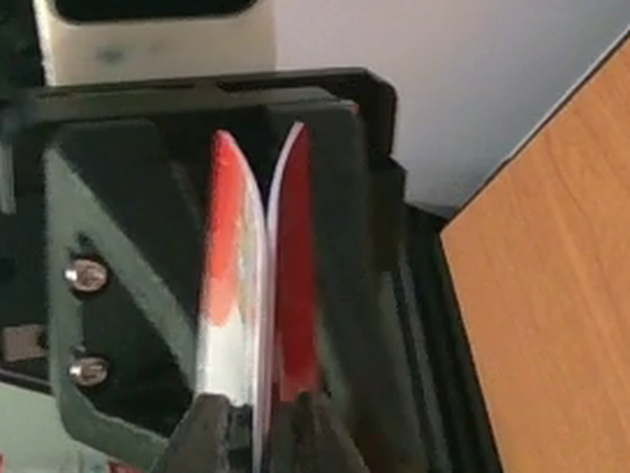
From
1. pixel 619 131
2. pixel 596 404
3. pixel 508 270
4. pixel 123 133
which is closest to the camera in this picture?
pixel 123 133

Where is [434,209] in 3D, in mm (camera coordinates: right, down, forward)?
(85, -20, 663)

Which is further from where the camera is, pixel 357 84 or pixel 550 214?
pixel 550 214

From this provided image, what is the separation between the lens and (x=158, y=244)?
147 mm

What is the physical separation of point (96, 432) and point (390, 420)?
0.067 metres

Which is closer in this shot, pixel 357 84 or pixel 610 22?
pixel 357 84

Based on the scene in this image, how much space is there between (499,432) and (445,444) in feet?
0.151

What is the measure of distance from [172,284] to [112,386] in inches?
1.81

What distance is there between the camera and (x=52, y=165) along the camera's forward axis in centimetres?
16.2

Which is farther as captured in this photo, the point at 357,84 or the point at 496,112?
the point at 496,112

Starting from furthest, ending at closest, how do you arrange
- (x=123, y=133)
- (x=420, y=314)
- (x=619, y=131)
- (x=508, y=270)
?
(x=420, y=314), (x=508, y=270), (x=619, y=131), (x=123, y=133)

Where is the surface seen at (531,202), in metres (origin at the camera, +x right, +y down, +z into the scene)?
(0.125, -0.020, 0.535)

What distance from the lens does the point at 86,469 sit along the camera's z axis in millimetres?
823

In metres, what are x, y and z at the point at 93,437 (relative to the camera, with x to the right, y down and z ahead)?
(-0.042, 0.038, 0.176)

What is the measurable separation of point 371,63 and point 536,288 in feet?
0.572

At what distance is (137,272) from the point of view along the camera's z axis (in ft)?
0.488

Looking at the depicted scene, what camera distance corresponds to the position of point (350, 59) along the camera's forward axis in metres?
0.572

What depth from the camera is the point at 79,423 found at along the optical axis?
178 millimetres

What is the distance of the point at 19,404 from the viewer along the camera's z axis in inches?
30.49

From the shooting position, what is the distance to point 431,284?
1.976 ft

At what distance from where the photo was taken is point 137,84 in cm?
18.3

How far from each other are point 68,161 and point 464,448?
1.337 ft

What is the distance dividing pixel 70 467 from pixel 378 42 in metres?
0.485
